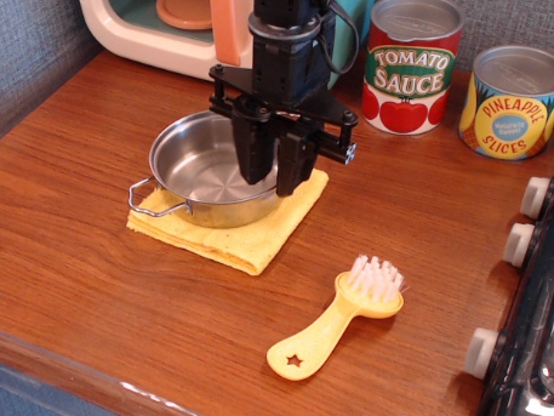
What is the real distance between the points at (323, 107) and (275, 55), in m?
0.04
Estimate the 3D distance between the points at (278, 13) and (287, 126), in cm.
7.0
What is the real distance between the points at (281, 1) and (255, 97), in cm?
6.3
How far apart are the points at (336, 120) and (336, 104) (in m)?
0.02
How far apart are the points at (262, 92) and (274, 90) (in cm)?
1.0
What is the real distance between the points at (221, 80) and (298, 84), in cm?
6.0
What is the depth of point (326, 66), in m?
0.44
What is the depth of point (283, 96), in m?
0.42
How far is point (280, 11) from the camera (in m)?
0.39
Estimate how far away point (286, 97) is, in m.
0.42
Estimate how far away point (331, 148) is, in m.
0.43
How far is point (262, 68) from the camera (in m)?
0.42
